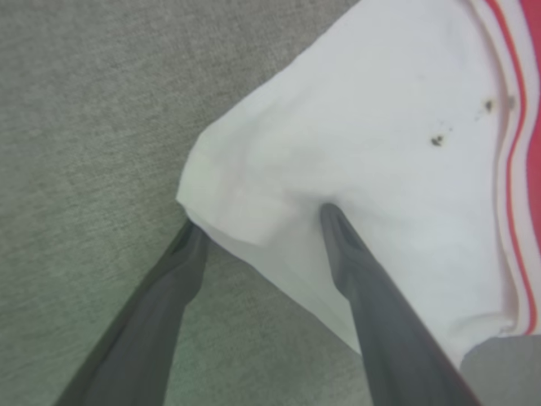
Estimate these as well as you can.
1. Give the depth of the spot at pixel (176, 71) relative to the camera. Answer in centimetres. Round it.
9 centimeters.
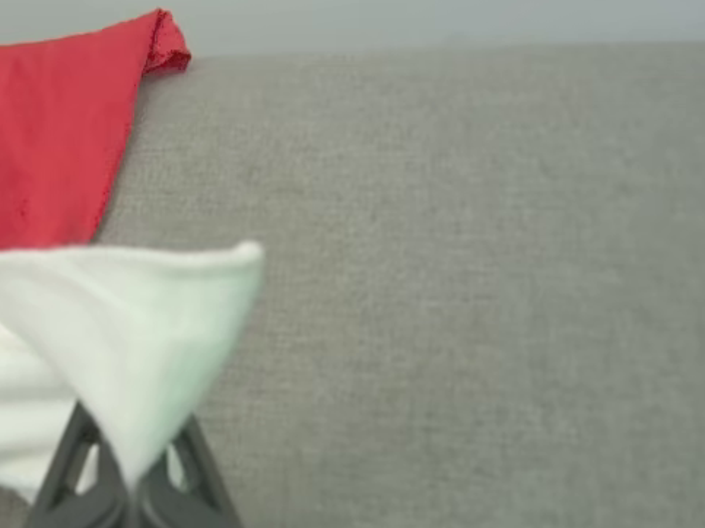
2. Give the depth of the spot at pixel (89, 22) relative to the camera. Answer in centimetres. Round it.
50 centimeters.
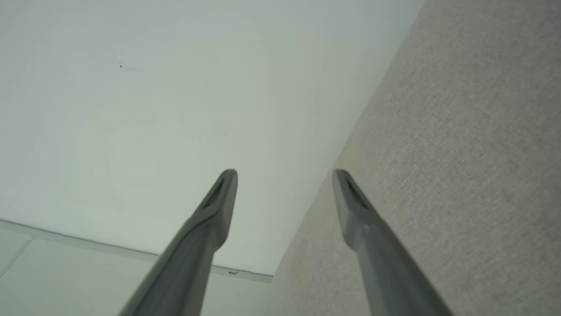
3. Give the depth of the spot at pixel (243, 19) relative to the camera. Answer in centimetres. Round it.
50 centimeters.
